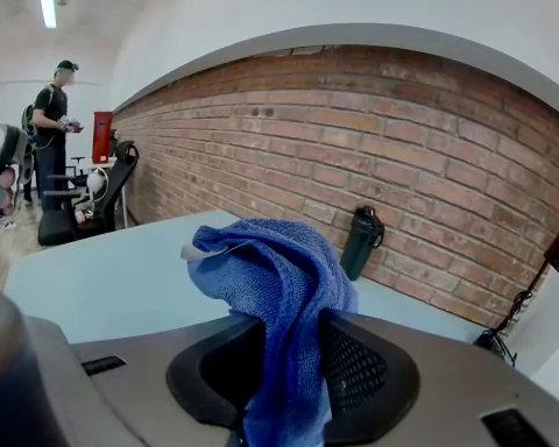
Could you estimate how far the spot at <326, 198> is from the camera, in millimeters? 522
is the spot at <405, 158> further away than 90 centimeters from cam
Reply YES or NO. NO
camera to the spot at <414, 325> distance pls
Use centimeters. 32.4
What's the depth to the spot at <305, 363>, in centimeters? 8.4
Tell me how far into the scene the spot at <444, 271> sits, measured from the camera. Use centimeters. 36.1
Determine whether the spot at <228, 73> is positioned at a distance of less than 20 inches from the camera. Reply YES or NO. NO
